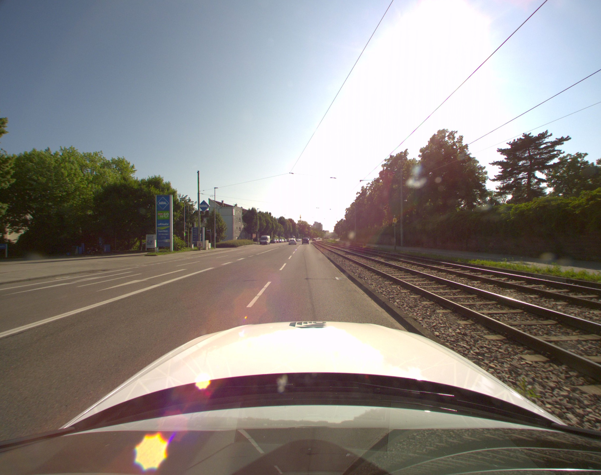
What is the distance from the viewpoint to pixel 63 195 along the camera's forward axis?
29.5 metres

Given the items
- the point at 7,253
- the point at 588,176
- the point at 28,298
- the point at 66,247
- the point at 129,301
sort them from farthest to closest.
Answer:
1. the point at 588,176
2. the point at 66,247
3. the point at 7,253
4. the point at 28,298
5. the point at 129,301

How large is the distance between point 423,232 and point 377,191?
736 inches

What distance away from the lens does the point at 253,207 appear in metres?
66.3

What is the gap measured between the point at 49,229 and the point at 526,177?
67969mm

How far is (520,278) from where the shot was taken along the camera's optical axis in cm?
809

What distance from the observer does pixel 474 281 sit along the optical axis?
26.1 feet

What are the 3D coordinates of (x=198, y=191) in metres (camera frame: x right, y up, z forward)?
(-14.71, 6.11, 31.01)

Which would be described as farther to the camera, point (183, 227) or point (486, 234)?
point (183, 227)

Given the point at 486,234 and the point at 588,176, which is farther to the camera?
the point at 588,176

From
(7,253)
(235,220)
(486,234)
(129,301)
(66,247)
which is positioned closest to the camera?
(129,301)

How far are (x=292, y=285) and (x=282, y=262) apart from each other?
709 centimetres

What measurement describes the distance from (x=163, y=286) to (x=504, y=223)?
1970 centimetres

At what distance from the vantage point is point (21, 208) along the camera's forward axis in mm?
29098

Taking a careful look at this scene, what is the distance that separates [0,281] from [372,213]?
165 feet

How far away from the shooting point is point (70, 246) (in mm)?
31376

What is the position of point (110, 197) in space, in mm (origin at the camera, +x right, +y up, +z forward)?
(-25024, 4868, 29023)

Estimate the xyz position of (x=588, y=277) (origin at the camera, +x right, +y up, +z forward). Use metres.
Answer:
(8.93, -1.29, 7.07)

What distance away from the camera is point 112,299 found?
5.85 meters

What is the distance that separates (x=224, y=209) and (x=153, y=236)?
36.1 m

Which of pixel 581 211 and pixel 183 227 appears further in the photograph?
pixel 183 227

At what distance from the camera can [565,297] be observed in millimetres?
5388

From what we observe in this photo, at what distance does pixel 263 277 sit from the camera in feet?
29.1
